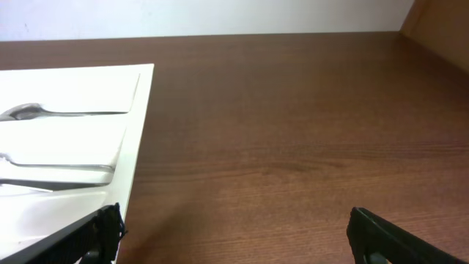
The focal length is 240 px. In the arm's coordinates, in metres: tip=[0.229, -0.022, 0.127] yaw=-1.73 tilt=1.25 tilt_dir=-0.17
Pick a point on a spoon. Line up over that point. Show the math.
Spoon: at (33, 111)
Spot straight below the gripper: below the picture
Offset right in the picture ≈ -0.291 m
Offset up in the picture ≈ 0.227 m
Picture right, in the arm's axes = (cos(yaw), sin(yaw)) = (cos(-1.73), sin(-1.73)) = (-0.159, -0.987)
Picture up, in the arm's axes = (-sin(yaw), cos(yaw)) = (0.987, -0.159)
Move = offset right × picture right + offset up × picture up = -0.291 × (-0.159, -0.987) + 0.227 × (0.987, -0.159) = (0.270, 0.251) m
Target = tip + move = (0.229, -0.022) + (0.270, 0.251) = (0.499, 0.229) m
Distance to move = √(0.270² + 0.251²) = 0.369 m
Lined up before the move (within 0.02 m)? 0.369 ≥ 0.02, so no
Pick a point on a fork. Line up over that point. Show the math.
Fork: at (58, 166)
Spot straight below the gripper: below the picture
Offset right in the picture ≈ -0.202 m
Offset up in the picture ≈ 0.129 m
Picture right, in the arm's axes = (cos(yaw), sin(yaw)) = (cos(-1.73), sin(-1.73)) = (-0.159, -0.987)
Picture up, in the arm's axes = (-sin(yaw), cos(yaw)) = (0.987, -0.159)
Move = offset right × picture right + offset up × picture up = -0.202 × (-0.159, -0.987) + 0.129 × (0.987, -0.159) = (0.159, 0.179) m
Target = tip + move = (0.229, -0.022) + (0.159, 0.179) = (0.388, 0.157) m
Distance to move = √(0.159² + 0.179²) = 0.239 m
Lined up before the move (within 0.02 m)? 0.239 ≥ 0.02, so no
